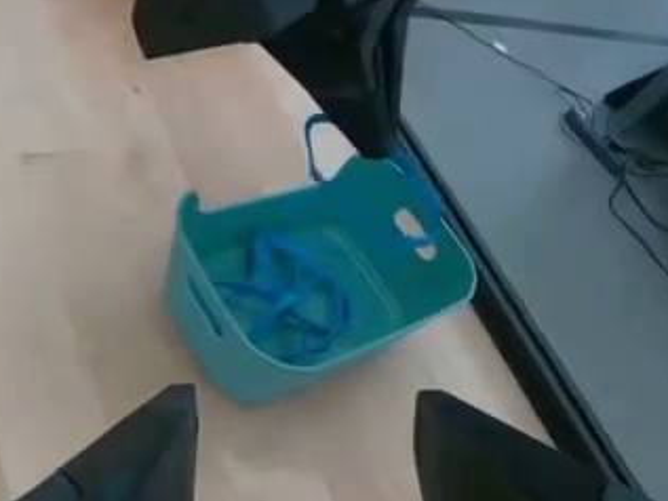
Give the 3D distance separating pixel (449, 350) and pixel (114, 373). Give it in m.
around 0.205 m
Determine the distance from pixel (135, 369) to pixel (664, 190). Give it in m.
around 2.681 m
What depth would a depth sensor at the camera report for pixel (380, 179) in m?
around 0.400 m
Camera-to-pixel (135, 369) range in m?
around 0.311 m
Between pixel (449, 350) and pixel (534, 152), which is further from where the shot was taken?
pixel (534, 152)
Work out how far pixel (114, 373) is from the camera's viewpoint. Give it in m.
around 0.304 m
camera to pixel (3, 310) distance pls
Give it in m.
around 0.295 m
How far are pixel (3, 310) and pixel (534, 152) from each other in m?
around 2.277 m
